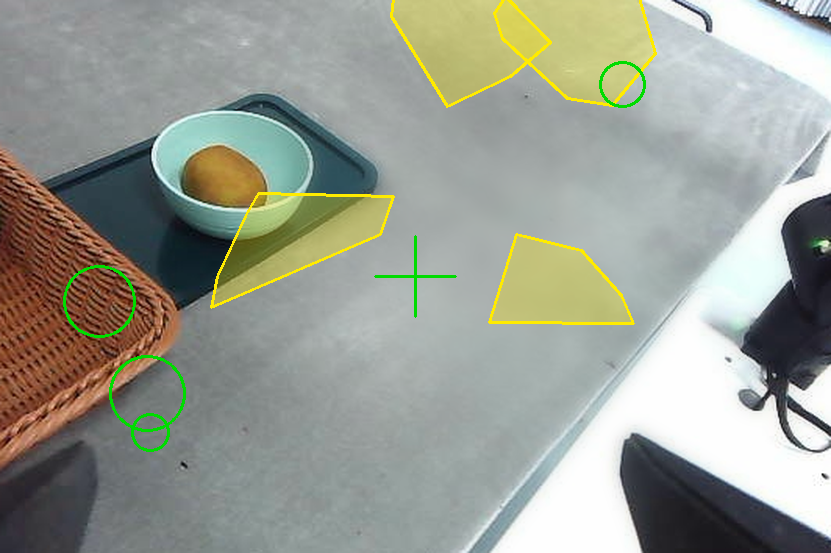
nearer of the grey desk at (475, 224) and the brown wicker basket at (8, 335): the brown wicker basket
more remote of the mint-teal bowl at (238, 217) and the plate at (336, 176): the plate
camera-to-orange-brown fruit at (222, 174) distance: 53.6cm
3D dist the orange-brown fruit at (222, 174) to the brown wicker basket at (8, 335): 18.6cm
